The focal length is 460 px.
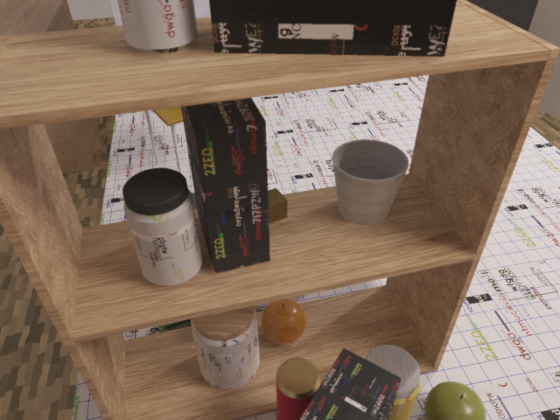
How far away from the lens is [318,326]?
0.746 meters

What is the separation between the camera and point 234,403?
0.648 metres

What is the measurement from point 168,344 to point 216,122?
1.442 ft

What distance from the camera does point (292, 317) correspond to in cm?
68.8

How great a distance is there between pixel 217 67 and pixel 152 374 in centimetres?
49.7

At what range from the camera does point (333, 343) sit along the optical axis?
2.370 feet

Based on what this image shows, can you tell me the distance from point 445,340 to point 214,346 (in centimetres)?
31.7

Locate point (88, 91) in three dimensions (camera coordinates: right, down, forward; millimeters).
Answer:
(-138, -85, 333)

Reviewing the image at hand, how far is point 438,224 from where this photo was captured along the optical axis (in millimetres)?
577

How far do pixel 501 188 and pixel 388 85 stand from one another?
104.6 centimetres

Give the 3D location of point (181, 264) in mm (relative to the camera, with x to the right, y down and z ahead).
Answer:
(-103, 57, 483)

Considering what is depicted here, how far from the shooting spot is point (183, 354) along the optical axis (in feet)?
2.325

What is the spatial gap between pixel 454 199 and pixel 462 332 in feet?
0.964

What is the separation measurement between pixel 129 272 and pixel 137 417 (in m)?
0.245

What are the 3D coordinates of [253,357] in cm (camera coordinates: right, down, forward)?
(-3.7, 20.5, 64.5)

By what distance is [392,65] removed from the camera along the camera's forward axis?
0.363 m

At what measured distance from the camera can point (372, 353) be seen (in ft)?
1.906

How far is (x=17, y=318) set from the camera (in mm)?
1735
